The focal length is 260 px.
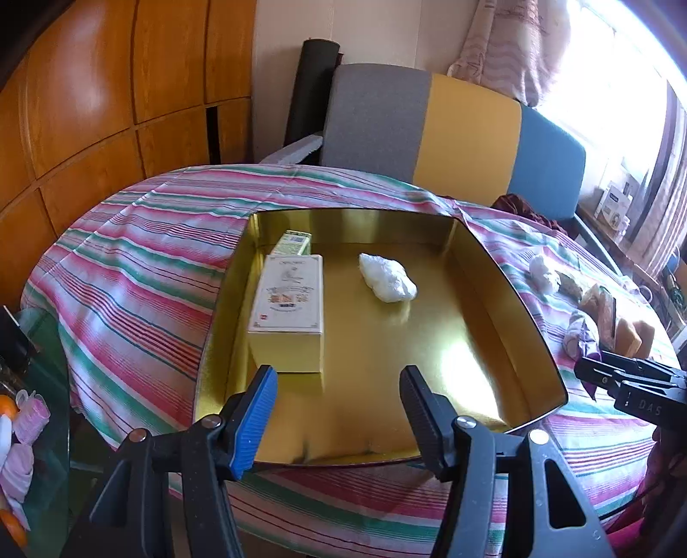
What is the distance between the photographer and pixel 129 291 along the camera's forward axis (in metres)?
0.260

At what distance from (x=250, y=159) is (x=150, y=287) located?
4.146ft

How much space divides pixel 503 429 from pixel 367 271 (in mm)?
207

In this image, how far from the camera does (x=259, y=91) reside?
1.023 metres

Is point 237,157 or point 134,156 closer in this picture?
point 134,156

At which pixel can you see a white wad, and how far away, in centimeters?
[386, 277], 26.2 centimeters

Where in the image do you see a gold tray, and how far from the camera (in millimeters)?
(506, 301), 235 millimeters

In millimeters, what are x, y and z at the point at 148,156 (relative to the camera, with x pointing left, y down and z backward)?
(645, -488, -628)

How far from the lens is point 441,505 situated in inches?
5.40

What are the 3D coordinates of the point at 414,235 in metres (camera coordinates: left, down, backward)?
(-0.104, -0.087, -0.342)

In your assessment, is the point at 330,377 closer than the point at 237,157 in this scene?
Yes

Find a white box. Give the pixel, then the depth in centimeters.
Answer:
(287,301), 19.6 centimeters

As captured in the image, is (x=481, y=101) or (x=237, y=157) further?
(x=237, y=157)

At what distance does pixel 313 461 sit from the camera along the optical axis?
16.3cm

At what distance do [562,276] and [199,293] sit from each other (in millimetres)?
554

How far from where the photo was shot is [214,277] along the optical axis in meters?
0.290

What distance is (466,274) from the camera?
31.2 cm

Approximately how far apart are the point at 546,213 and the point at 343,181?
36.05 inches

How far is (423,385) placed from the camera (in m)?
0.096

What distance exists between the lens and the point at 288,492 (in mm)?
144

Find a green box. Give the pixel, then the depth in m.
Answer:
(294, 242), 0.290 m
